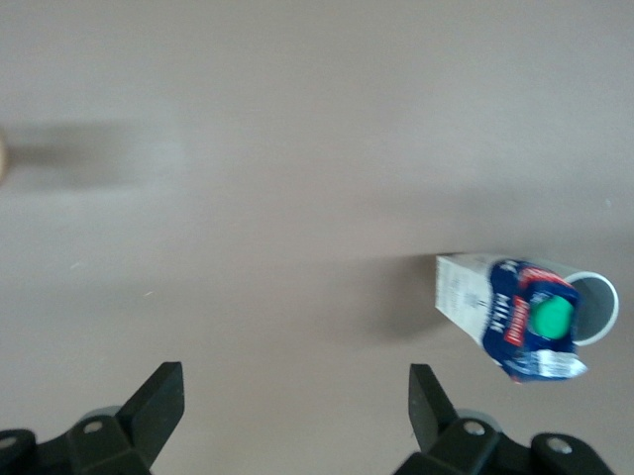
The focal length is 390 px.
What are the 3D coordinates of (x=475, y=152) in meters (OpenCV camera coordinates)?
(0.195, -0.112, 0.482)

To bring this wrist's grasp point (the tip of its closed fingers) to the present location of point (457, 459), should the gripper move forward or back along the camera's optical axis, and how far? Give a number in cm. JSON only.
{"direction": "back", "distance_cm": 7.3}

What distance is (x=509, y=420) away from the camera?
0.548 metres

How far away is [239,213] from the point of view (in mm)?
476

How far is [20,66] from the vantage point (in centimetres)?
43.3

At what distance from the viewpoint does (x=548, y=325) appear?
0.328 metres

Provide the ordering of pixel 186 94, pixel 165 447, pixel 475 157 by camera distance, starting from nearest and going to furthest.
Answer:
pixel 186 94 → pixel 475 157 → pixel 165 447

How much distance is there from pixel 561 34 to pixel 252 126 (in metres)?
0.394

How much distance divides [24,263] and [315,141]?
0.390m

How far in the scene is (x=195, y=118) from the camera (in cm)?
45.4

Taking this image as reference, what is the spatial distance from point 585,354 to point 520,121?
13.42 inches

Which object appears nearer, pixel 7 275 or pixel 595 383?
pixel 7 275

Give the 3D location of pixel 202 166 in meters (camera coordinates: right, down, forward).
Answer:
(-0.142, -0.091, 0.464)

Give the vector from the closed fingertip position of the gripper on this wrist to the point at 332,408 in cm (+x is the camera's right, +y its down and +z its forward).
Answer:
(2.7, 16.7, 36.3)

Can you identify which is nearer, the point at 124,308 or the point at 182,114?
the point at 182,114

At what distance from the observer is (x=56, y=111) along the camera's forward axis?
0.443m

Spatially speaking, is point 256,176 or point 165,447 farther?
point 165,447

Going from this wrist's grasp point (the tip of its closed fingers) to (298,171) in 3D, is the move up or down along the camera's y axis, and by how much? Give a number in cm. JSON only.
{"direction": "up", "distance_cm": 14.8}

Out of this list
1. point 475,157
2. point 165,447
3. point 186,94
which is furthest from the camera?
point 165,447

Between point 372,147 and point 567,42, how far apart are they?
271 mm

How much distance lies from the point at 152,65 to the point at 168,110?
5.2cm

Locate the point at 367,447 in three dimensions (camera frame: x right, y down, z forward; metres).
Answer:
(0.066, 0.293, 0.541)

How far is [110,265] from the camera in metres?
0.476

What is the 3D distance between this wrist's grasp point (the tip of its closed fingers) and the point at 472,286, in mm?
313

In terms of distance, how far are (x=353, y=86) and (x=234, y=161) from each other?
16.9 cm

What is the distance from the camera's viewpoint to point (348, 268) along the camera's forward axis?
49.6 cm

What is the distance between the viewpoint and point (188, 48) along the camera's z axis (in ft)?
1.449
